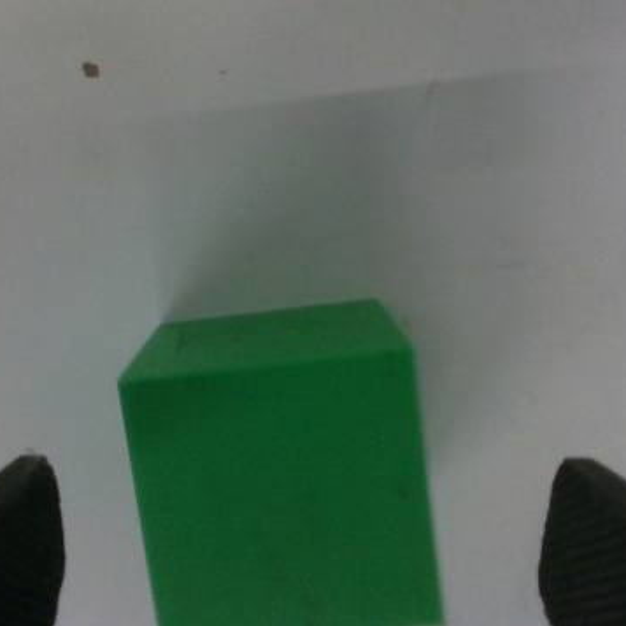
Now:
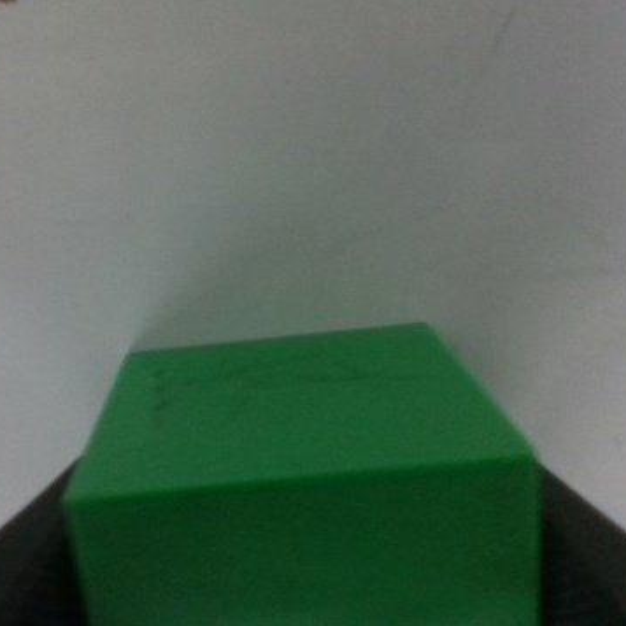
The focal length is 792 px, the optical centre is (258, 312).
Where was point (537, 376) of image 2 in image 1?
[466, 342]
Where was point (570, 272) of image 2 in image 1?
[486, 264]
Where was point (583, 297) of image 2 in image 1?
[497, 282]
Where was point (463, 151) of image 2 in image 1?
[404, 176]
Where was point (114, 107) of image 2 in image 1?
[159, 148]
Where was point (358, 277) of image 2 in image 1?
[331, 267]
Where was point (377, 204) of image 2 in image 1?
[343, 214]
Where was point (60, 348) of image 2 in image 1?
[117, 318]
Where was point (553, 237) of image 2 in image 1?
[472, 238]
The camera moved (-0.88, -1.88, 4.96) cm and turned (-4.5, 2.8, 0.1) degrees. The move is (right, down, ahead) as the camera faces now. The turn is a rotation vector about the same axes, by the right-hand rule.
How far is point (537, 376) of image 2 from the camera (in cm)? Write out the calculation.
Same point in image 1: (466, 342)
Lens distortion: small
Corrected for the turn = (466, 342) rotated by (4.5, -2.8, -0.1) degrees = (425, 279)
Disparity in x = 425 − 537 = -112 px
Pixels from centre = 425 − 258 = 167 px
Depth = (focal length × move right − pixels from centre × move ahead) ÷ disparity = (792 × (-0.88) − 167 × 4.96) ÷ (-112) = (-696.96 − 828.32) ÷ (-112) = -1525.28 ÷ (-112) = 13.6 cm
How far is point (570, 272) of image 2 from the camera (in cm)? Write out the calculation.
Same point in image 1: (486, 264)
Lens distortion: small
Corrected for the turn = (486, 264) rotated by (4.5, -2.8, -0.1) degrees = (446, 202)
Disparity in x = 446 − 570 = -124 px
Pixels from centre = 446 − 258 = 188 px
Depth = (focal length × move right − pixels from centre × move ahead) ÷ disparity = (792 × (-0.88) − 188 × 4.96) ÷ (-124) = (-696.96 − 932.48) ÷ (-124) = -1629.44 ÷ (-124) = 13.1 cm
